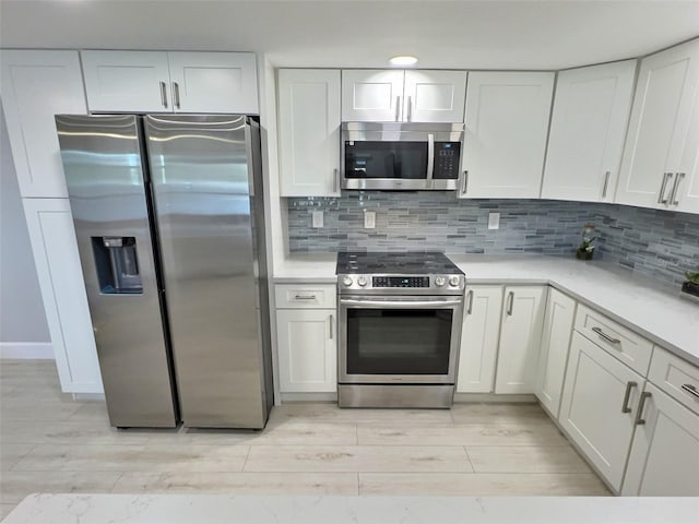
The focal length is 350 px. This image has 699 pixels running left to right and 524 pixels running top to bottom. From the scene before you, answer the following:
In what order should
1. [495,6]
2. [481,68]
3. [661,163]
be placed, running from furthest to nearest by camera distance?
[481,68] → [661,163] → [495,6]

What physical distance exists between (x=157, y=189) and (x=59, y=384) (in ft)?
6.44

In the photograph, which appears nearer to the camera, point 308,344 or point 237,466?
point 237,466

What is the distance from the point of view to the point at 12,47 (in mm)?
1881

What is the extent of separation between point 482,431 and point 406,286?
3.40ft

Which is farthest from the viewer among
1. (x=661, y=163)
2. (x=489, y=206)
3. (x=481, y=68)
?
(x=489, y=206)

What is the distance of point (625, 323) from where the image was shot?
5.22ft

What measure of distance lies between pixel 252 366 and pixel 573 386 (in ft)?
6.02

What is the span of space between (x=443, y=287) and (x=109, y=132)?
1.99 metres

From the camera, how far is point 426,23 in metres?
1.51

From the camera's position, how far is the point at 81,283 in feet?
7.24

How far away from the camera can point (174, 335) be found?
202 cm

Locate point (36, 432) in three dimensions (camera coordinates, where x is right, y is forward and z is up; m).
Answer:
(-1.95, 2.19, -1.06)

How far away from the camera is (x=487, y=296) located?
2250 mm

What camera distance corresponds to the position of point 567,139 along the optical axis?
2248 millimetres

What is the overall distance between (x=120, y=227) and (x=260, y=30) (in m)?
1.21

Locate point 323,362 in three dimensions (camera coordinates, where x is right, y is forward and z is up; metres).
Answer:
(-0.17, 2.35, -0.67)

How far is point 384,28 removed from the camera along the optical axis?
1.58 m

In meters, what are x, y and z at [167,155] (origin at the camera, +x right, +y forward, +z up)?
(-0.91, 1.76, 0.53)

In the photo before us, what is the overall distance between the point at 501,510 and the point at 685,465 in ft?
4.38

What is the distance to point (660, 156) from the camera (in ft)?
6.03

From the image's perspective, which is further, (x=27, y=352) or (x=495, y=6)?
(x=27, y=352)

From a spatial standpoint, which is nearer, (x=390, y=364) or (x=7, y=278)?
(x=390, y=364)
